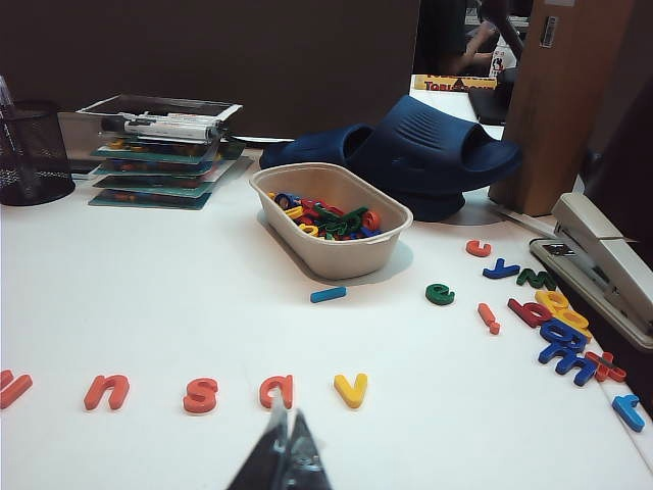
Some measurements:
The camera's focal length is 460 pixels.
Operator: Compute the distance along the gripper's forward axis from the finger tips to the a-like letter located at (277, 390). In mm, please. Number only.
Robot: 142
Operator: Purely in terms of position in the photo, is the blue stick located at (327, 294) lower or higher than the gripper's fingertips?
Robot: Higher.
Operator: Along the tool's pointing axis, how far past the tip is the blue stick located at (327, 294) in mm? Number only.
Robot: 245
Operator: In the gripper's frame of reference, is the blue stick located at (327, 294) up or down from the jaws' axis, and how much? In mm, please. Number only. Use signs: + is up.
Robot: -157
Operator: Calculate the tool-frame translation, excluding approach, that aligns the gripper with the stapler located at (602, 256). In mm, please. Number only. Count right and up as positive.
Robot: (225, -128)
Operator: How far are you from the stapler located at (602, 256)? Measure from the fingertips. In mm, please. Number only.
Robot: 369
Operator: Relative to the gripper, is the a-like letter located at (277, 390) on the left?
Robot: Yes.
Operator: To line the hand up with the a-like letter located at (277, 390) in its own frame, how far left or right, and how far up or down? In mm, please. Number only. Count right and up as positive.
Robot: (-30, -155)
